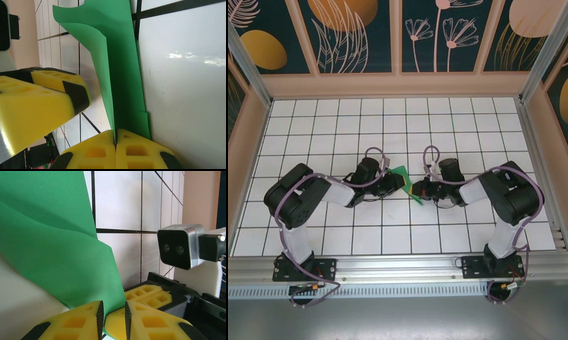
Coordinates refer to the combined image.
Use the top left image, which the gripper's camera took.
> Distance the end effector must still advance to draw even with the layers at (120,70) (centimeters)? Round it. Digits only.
2
